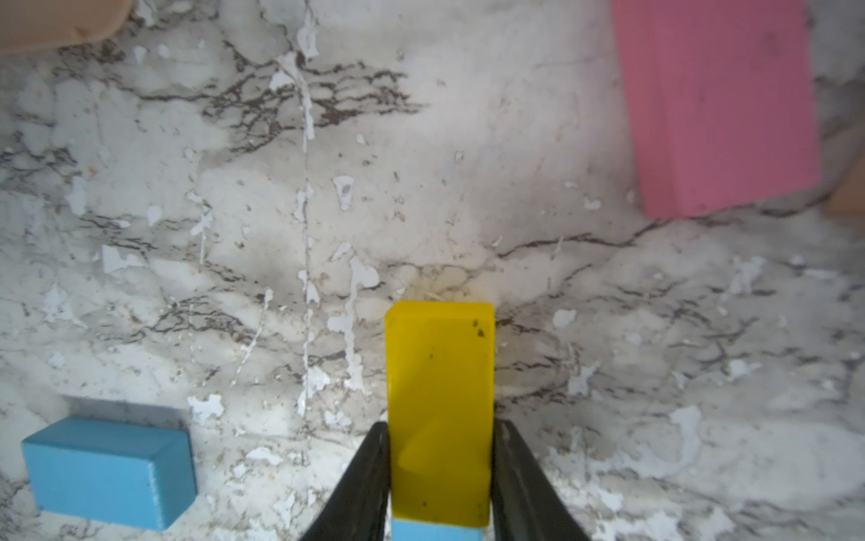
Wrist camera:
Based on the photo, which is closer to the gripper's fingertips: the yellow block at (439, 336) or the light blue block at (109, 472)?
yellow block
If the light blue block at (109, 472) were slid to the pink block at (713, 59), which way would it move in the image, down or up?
up
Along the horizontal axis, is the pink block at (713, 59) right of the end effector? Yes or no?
Yes.
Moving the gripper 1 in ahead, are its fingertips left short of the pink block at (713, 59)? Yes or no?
No.
